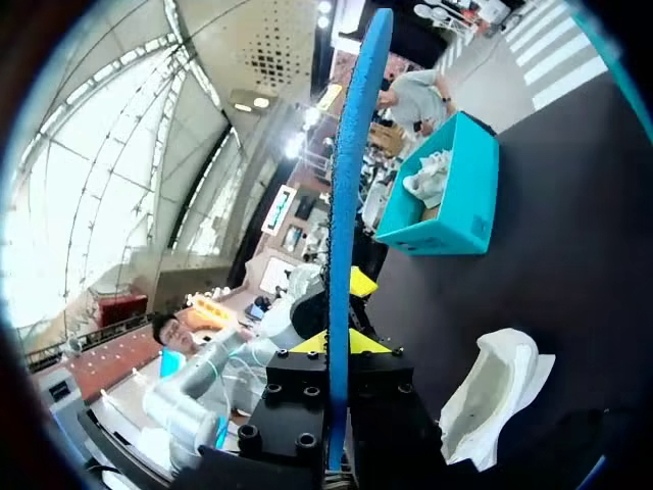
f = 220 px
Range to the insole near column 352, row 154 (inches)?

2.2 in

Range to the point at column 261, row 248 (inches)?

276.0 in

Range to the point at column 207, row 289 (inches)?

243.4 in

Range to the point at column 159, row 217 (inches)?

157.6 in

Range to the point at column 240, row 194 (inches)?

251.6 in

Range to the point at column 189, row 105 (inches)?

129.2 in

